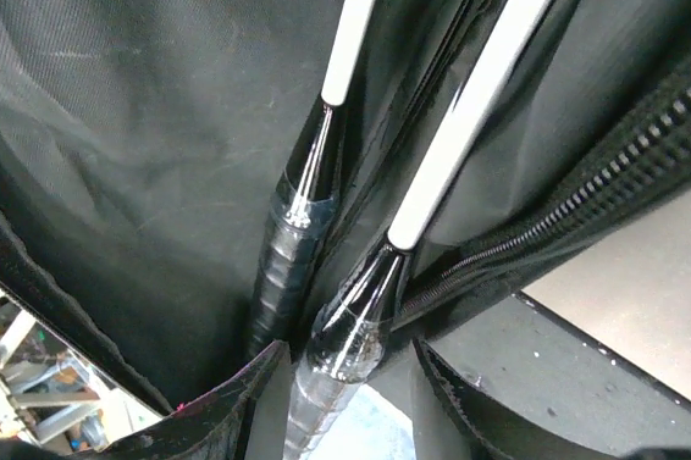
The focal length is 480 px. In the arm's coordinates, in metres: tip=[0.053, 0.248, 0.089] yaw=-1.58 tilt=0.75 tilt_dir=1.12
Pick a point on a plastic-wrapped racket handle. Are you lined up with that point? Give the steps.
Plastic-wrapped racket handle: pixel (338, 339)
Spot straight below the gripper: (350, 348)
Offset right in the image ≈ 0.000 m
Offset up in the image ≈ 0.007 m
Image right, in the arm's axes = (cos(yaw), sin(yaw)) = (cos(-1.58), sin(-1.58)) = (-0.009, -1.000)
Image up, in the arm's axes = (-sin(yaw), cos(yaw)) = (1.000, -0.009)
Move = offset right × image right + offset up × image up = 0.000 × (-0.009, -1.000) + 0.007 × (1.000, -0.009) = (0.007, 0.000) m
New position = tip + move = (0.053, 0.248) + (0.007, 0.000) = (0.060, 0.248) m
Distance to move = √(0.007² + 0.000²) = 0.007 m
Lined up (within 0.02 m)? 0.007 < 0.02, so yes
